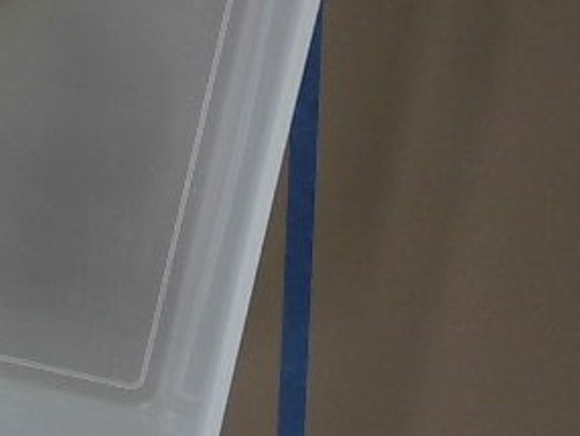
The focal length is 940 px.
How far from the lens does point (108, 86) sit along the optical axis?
1.074 ft

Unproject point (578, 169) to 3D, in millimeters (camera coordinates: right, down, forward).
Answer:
(102, -18, 353)

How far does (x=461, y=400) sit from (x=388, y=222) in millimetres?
70

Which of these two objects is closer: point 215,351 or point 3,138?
point 215,351

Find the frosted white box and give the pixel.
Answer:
(260, 51)

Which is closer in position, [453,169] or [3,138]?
[3,138]

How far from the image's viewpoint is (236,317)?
0.790ft

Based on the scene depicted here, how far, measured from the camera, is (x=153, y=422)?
1.112 ft

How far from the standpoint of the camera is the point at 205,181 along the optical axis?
0.34 m

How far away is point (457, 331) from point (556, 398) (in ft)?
0.14

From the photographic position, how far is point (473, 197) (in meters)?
0.35

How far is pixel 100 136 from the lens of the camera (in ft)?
1.08

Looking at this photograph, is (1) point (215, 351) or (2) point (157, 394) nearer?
(1) point (215, 351)

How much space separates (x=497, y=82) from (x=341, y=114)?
0.06m

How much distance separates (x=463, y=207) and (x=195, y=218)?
9.6 centimetres

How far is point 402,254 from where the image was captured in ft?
1.15

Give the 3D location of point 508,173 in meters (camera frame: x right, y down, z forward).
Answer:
(0.077, -0.017, 0.350)

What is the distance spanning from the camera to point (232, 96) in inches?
13.08
